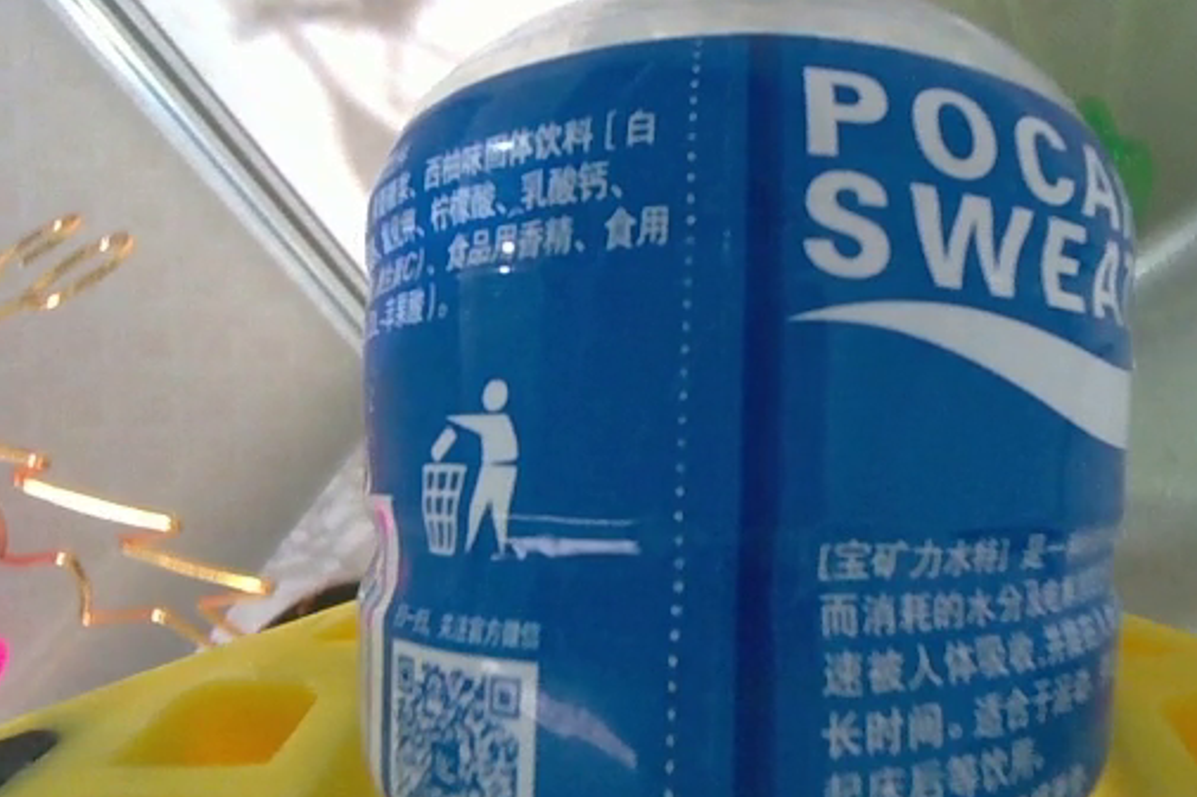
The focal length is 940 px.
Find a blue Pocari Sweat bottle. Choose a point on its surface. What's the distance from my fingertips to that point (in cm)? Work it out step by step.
Where the fingertips would meet: pixel (740, 641), depth ≈ 9.3 cm
Blue Pocari Sweat bottle: pixel (747, 345), depth ≈ 5.3 cm
Ahead = object depth - fingertip depth = 5.3 - 9.3 = -4.0 cm
Right of the fingertips ≈ 0.0 cm
Down from the fingertips ≈ -3.2 cm
Distance = √(ahead² + right² + down²) = √((-4.0)² + 0.0² + (-3.2)²) = 5.1 cm
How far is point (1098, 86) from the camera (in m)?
0.38
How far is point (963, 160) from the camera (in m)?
0.06
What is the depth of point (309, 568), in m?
0.69
